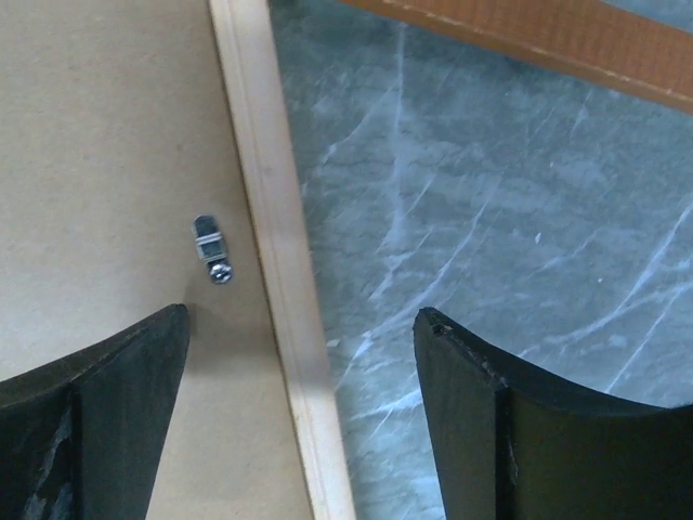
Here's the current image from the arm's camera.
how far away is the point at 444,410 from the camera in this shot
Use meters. About 0.11 m.
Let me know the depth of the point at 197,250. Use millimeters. 148 mm from the camera.
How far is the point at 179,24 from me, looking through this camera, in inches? 5 in from the camera.
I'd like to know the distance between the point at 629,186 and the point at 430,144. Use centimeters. Close to 8 cm.
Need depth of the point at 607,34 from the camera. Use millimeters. Around 141 mm.
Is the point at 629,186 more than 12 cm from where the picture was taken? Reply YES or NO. YES
